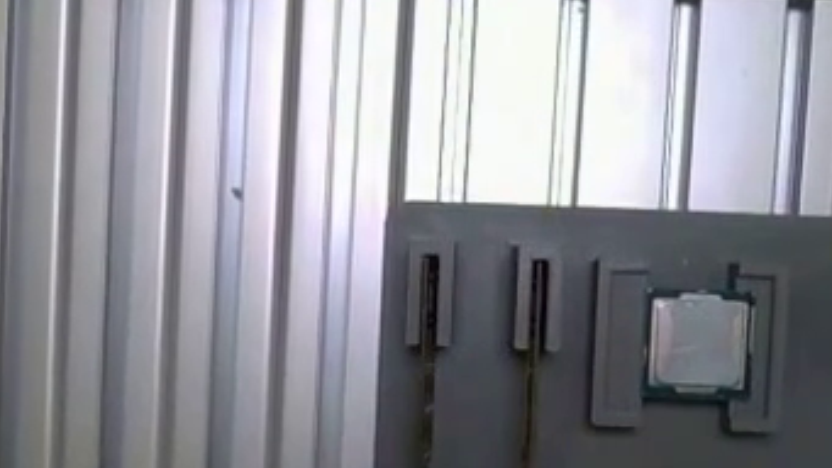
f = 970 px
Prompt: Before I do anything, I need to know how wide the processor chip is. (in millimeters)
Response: ~34 mm

